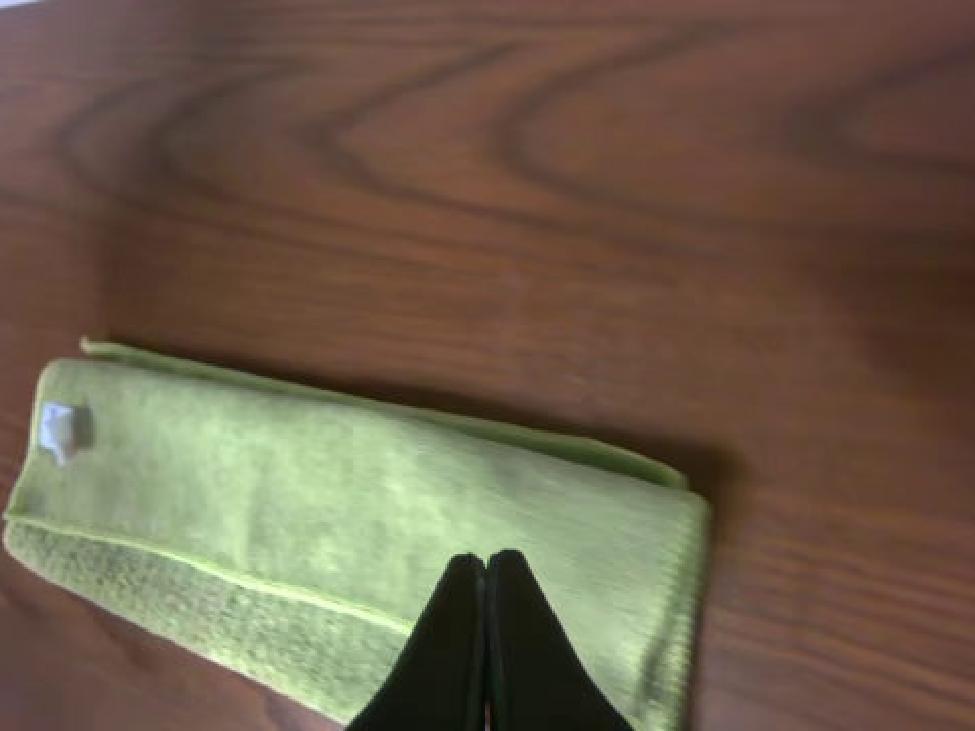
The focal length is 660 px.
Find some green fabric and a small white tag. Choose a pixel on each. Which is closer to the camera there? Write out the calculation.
Green fabric: at (265, 506), depth ≈ 26.7 cm
Small white tag: at (57, 429), depth ≈ 30.8 cm
Comparison: 26.7 < 30.8
Answer: green fabric
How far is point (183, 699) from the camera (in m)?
0.273
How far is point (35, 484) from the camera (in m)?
0.314
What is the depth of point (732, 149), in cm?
21.9
